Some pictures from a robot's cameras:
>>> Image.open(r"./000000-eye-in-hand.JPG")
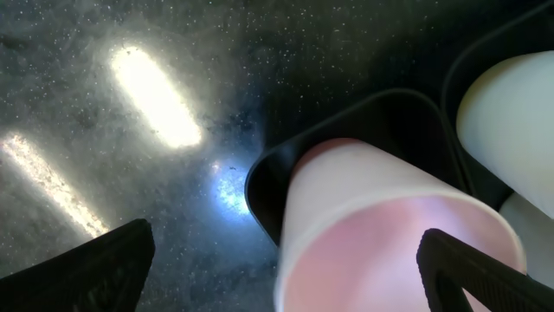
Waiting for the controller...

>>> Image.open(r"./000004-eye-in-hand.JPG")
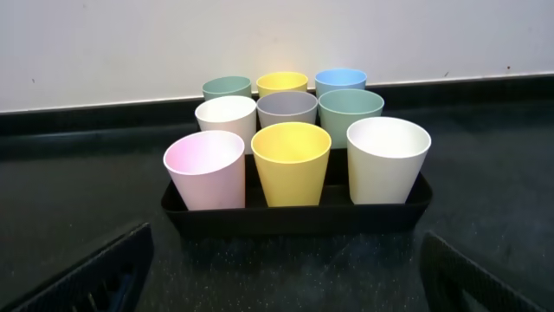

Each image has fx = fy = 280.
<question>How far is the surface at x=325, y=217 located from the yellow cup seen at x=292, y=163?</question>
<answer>6.7 cm</answer>
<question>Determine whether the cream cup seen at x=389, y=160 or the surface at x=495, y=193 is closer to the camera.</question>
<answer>The cream cup seen at x=389, y=160</answer>
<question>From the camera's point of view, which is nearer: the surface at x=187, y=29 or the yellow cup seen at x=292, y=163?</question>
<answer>The yellow cup seen at x=292, y=163</answer>
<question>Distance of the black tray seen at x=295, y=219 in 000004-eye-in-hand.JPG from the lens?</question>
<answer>26.4 cm</answer>
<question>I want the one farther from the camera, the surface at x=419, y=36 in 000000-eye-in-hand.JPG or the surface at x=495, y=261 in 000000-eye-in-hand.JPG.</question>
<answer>The surface at x=419, y=36 in 000000-eye-in-hand.JPG</answer>
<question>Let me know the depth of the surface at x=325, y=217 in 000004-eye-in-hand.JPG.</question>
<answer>26.2 cm</answer>
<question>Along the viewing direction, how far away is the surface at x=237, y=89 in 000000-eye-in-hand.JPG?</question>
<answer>14.9 cm</answer>
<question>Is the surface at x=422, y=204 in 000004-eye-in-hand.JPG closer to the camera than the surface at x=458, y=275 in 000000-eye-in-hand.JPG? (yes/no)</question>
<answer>No</answer>
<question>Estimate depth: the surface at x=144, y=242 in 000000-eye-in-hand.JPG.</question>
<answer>9.3 cm</answer>
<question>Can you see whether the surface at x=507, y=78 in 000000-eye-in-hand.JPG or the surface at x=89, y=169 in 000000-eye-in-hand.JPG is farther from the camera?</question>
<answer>The surface at x=89, y=169 in 000000-eye-in-hand.JPG</answer>
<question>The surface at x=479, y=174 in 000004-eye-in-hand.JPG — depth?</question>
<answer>33.9 cm</answer>
